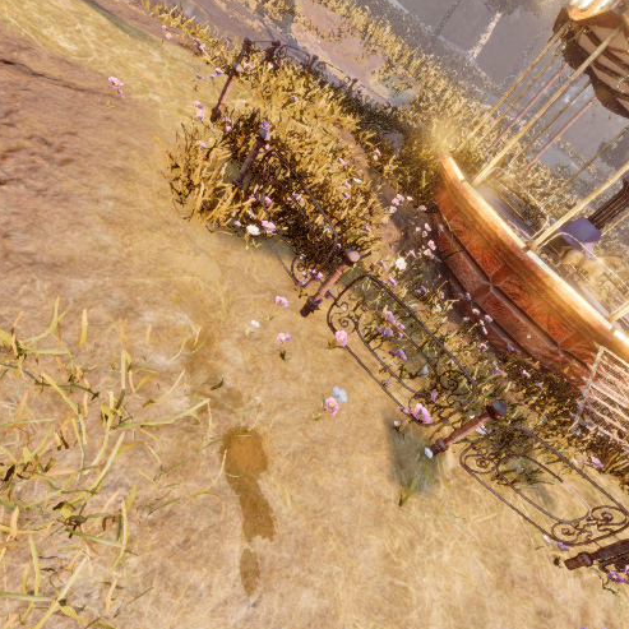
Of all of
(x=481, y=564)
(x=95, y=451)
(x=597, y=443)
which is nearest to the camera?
(x=95, y=451)

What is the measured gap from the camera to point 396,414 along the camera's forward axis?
14.3 feet

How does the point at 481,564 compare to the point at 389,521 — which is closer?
the point at 389,521

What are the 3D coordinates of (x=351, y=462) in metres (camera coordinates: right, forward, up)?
(0.33, 3.58, -1.31)

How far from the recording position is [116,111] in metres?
5.13

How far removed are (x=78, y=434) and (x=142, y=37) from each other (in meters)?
7.49

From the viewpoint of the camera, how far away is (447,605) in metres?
3.18

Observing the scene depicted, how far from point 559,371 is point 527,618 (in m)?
5.89

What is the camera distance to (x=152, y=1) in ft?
35.1

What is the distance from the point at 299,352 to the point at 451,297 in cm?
552

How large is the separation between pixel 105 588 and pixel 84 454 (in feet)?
2.28

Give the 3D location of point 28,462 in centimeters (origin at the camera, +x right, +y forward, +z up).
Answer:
(-147, 212, -77)

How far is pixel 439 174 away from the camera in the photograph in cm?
1091

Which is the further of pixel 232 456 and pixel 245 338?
pixel 245 338

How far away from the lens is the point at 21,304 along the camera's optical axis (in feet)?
9.39

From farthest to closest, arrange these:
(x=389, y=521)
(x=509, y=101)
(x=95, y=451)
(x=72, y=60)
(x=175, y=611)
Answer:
1. (x=509, y=101)
2. (x=72, y=60)
3. (x=389, y=521)
4. (x=95, y=451)
5. (x=175, y=611)

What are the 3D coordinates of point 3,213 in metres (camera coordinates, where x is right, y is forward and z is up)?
(-2.45, 3.29, 0.79)

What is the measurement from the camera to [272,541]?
276 cm

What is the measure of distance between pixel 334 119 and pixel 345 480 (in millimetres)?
8001

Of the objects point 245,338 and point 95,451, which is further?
point 245,338

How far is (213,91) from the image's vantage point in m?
7.18

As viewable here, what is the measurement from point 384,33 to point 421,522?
28669mm

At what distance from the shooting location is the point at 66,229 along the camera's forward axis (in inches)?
140
